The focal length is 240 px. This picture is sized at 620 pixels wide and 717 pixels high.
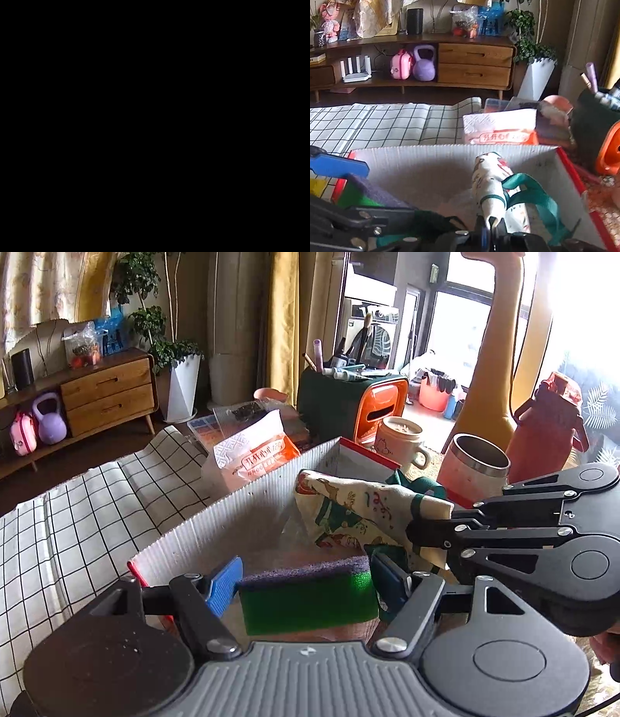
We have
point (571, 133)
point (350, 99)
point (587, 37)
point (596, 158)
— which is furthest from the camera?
point (350, 99)

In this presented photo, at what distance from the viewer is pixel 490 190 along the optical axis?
14.8 centimetres

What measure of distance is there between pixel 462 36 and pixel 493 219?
64.52 inches

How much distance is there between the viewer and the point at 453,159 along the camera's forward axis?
291 mm

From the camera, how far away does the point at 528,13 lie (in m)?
1.500

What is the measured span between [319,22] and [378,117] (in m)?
1.727

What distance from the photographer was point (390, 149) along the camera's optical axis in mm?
278

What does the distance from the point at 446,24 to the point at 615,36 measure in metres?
1.201

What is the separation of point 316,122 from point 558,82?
1.677 m

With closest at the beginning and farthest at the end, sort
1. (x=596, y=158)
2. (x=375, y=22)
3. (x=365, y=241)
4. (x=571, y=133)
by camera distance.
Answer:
1. (x=365, y=241)
2. (x=596, y=158)
3. (x=571, y=133)
4. (x=375, y=22)

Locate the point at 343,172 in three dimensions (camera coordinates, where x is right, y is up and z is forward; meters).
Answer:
(-0.103, -0.034, 0.178)

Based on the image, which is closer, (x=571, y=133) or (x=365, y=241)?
(x=365, y=241)

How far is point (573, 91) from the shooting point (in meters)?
1.546

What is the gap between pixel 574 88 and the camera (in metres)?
1.531

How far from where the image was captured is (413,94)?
1.787 meters

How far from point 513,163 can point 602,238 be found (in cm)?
15.0

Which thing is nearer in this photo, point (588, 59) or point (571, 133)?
point (571, 133)

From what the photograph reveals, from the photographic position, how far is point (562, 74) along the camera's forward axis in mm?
1617

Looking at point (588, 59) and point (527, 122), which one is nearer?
point (527, 122)

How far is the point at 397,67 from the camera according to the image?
1592 mm

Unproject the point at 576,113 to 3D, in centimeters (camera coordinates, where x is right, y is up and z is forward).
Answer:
(21.7, 3.0, 43.5)

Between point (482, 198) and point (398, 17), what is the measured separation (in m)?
1.819

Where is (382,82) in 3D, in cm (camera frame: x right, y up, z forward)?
(-60.8, 33.6, 167.8)
